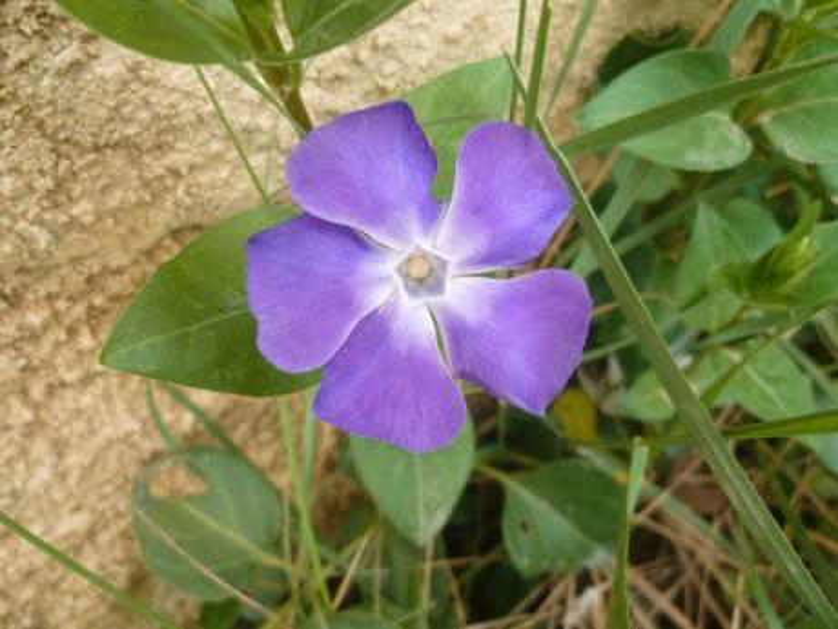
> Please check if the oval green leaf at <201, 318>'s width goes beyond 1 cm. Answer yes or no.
yes
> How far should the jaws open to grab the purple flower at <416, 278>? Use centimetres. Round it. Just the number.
4
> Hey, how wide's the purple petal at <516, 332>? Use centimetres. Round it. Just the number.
2
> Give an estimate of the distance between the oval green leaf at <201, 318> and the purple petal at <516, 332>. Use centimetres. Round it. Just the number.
4
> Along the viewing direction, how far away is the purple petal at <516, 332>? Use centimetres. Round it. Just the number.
20
